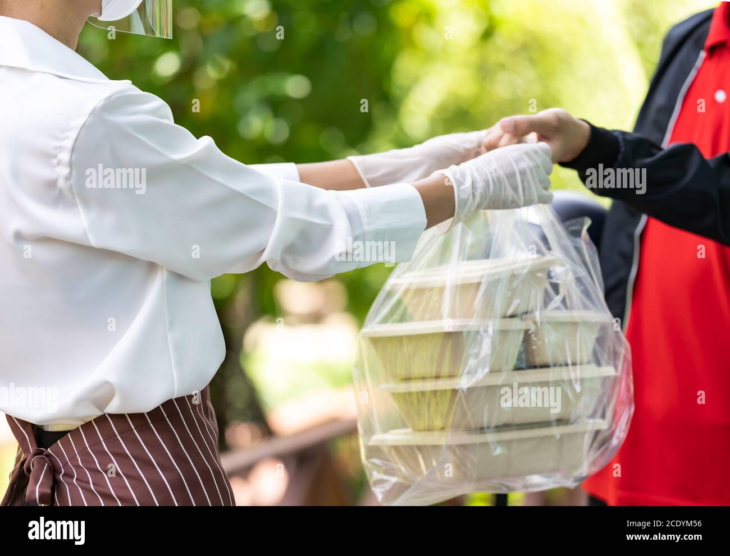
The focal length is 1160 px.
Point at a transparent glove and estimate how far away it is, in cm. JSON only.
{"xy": [419, 158], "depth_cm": 148.3}
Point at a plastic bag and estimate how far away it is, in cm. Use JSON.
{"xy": [491, 364], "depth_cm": 129.0}
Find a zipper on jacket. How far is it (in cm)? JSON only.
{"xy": [643, 216], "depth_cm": 160.1}
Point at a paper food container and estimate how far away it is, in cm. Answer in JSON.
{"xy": [489, 452], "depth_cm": 129.1}
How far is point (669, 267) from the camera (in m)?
1.565
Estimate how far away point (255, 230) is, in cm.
112.2
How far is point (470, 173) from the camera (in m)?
1.270
